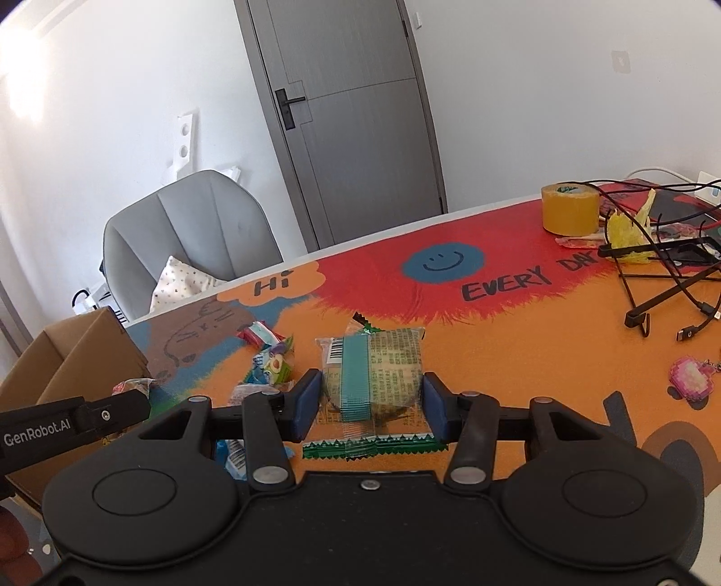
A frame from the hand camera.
**What is the Euclidean distance between pixel x=451, y=389 and the green-banded cake pack @ x=374, y=374?**
Measured in 3D, the distance from pixel x=451, y=389 to the green-banded cake pack @ x=374, y=374 is 11.4 cm.

**Camera-to-pixel x=425, y=315 range?**
The distance between the lens and pixel x=425, y=315 is 29.9 cm.

**Find the distance between the green-banded cake pack @ x=374, y=374 and the camera.**
The camera sees the green-banded cake pack @ x=374, y=374 at a depth of 12.8 cm.

**How far are pixel x=487, y=268 and pixel x=263, y=462 from each other?**
A straight line from pixel x=487, y=268 to pixel x=263, y=462 would be 31.9 cm long.

**How far off is pixel x=186, y=84 from whoever took this picture?**
From the viewpoint of this photo, pixel x=186, y=84 is 130.3 cm away.

**What's the spatial distance between pixel x=98, y=259 and pixel x=186, y=84?**
A string stretched from pixel x=98, y=259 to pixel x=186, y=84 would measure 122.9 cm.

**Compute the norm of the vector from pixel x=425, y=315 to pixel x=282, y=72.**
The 3D distance between pixel x=425, y=315 and pixel x=282, y=72 comes to 167.3 cm.

